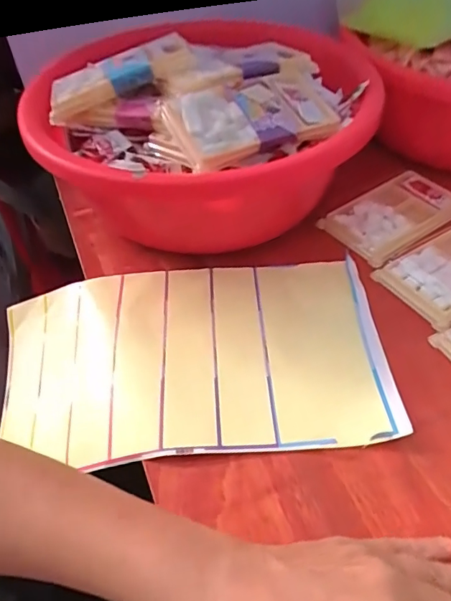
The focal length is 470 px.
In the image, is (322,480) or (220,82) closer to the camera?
(322,480)

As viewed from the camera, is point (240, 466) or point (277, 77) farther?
point (277, 77)

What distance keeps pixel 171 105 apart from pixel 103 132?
0.079 m

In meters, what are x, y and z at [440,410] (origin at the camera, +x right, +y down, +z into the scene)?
(0.154, 0.079, 0.337)

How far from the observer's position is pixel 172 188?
1.085ft

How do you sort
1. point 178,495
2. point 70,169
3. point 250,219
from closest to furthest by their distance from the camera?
point 178,495
point 70,169
point 250,219

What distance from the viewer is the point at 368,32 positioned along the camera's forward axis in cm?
52.7

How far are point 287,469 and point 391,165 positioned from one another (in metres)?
0.346

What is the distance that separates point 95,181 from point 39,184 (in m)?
0.522

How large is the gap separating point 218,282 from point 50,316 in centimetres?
15.7

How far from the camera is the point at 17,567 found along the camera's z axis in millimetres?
246

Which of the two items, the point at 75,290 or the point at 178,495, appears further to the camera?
the point at 75,290

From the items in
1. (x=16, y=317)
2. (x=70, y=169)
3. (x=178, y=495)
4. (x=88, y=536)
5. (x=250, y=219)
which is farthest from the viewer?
(x=16, y=317)

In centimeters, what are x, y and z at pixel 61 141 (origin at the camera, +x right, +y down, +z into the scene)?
(-13.1, -12.7, 37.6)

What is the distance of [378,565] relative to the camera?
0.744 ft

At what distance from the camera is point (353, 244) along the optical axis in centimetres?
43.5

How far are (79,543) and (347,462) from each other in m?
0.175

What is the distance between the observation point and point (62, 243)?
103.4 cm

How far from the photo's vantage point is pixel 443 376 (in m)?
0.356

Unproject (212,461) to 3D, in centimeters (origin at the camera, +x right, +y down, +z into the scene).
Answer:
(-0.8, 10.9, 31.8)

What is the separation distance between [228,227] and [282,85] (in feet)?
0.433

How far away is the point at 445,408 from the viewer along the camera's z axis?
13.33 inches

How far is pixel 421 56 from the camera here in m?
0.490
